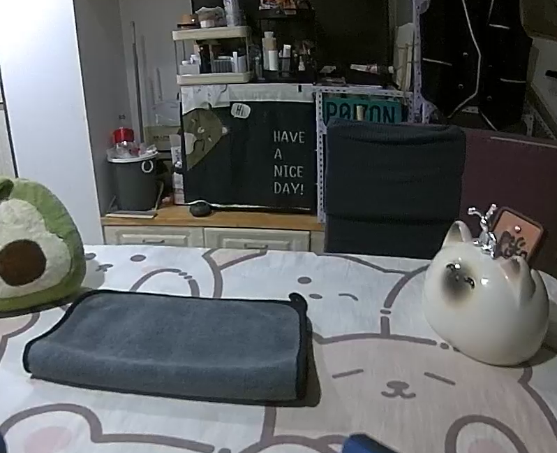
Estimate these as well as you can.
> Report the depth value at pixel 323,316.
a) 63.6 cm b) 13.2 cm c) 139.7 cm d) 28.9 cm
a
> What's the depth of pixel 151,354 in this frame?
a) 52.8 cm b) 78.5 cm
a
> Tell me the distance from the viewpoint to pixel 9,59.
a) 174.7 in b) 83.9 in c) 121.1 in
b
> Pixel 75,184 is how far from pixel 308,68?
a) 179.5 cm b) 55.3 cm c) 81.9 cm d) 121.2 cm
d
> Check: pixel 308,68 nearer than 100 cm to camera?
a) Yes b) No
b
